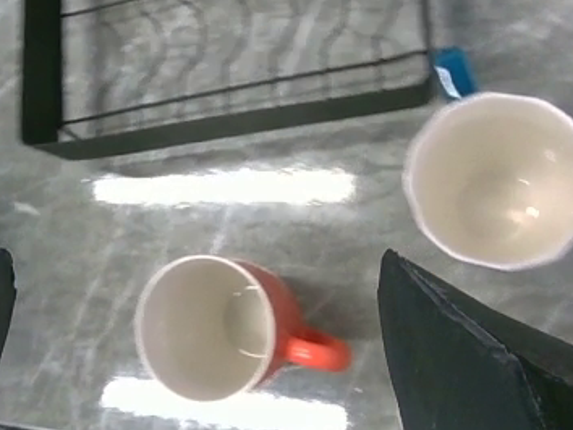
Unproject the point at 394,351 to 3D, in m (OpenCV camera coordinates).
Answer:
(0.023, 0.029, 0.141)

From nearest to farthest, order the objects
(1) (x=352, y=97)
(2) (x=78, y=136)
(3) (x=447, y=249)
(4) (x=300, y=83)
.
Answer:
(3) (x=447, y=249) < (1) (x=352, y=97) < (4) (x=300, y=83) < (2) (x=78, y=136)

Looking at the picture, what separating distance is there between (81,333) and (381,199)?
25.1 centimetres

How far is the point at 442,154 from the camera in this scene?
0.33 meters

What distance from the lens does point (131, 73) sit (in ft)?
1.63

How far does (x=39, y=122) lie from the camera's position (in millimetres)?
458

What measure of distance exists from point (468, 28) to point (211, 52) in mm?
184

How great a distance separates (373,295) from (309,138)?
116 mm

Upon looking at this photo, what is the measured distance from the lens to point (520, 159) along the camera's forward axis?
0.39 m

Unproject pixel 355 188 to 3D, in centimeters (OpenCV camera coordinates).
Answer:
(4.6, -1.8, 43.8)

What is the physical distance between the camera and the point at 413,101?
0.40m

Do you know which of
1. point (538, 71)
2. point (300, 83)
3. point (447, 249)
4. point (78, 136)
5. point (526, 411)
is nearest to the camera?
point (526, 411)

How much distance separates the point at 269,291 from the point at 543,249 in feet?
0.45

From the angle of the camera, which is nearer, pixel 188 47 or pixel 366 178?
pixel 366 178

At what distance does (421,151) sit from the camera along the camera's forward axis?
31.9cm

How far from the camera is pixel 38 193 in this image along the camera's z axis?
1.679ft

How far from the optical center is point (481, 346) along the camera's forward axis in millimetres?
95

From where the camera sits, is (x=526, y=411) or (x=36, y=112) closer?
(x=526, y=411)

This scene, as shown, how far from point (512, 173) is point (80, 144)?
28.5 cm

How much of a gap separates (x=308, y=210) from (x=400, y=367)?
31.3 cm

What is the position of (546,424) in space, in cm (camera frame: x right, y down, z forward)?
(3.0, 2.4, 7.7)

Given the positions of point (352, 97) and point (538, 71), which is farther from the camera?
point (538, 71)

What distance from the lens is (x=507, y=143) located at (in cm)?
35.6
